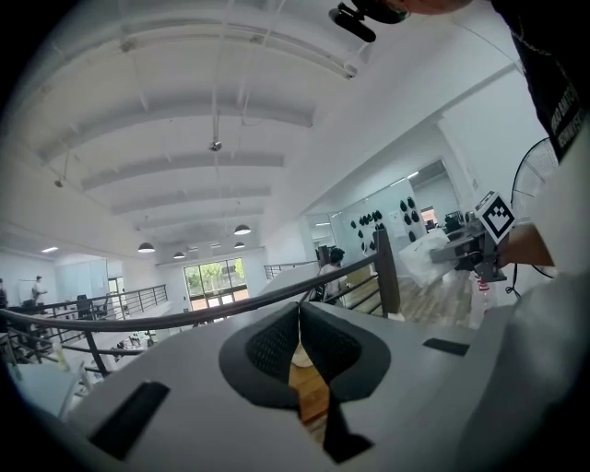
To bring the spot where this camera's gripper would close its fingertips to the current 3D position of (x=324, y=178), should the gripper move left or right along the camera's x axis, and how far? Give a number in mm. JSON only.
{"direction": "right", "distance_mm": 493}

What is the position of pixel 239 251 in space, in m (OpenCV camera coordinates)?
(-2.681, 0.767, 6.364)

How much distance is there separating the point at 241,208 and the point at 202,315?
5.302 m

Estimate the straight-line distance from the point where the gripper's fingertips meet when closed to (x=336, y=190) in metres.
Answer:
2.572

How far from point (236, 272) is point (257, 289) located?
4.357 ft

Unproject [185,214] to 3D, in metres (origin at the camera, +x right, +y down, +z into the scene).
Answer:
(-4.098, -0.783, 4.400)

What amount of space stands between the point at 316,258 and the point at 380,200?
2324 millimetres

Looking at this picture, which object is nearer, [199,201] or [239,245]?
[199,201]

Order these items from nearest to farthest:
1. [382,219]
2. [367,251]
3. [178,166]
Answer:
1. [178,166]
2. [382,219]
3. [367,251]

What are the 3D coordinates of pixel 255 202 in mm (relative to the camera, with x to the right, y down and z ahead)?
(-1564, -1305, 5318)

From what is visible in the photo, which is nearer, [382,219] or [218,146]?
[218,146]

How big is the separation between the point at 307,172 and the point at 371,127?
154.1 cm

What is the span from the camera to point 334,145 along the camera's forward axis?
6.387ft

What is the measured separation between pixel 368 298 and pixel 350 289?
0.972 ft

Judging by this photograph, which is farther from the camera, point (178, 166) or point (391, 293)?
point (178, 166)

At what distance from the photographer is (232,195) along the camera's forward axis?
4244mm

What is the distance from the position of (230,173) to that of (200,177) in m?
0.838

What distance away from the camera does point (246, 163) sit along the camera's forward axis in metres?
3.112

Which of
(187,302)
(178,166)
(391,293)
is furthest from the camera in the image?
(187,302)

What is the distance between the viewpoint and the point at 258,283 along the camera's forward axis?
6551mm

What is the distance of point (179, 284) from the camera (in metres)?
5.565

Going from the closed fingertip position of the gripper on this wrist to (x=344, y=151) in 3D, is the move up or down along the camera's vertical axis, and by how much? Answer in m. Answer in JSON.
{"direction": "up", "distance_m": 1.288}

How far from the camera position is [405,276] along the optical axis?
9.453 feet

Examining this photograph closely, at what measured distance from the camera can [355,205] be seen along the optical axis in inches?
155.96

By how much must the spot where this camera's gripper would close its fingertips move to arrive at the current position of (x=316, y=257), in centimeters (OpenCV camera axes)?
(59.3, 58.1, 374.7)

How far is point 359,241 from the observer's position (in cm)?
401.4

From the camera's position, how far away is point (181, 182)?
3040 mm
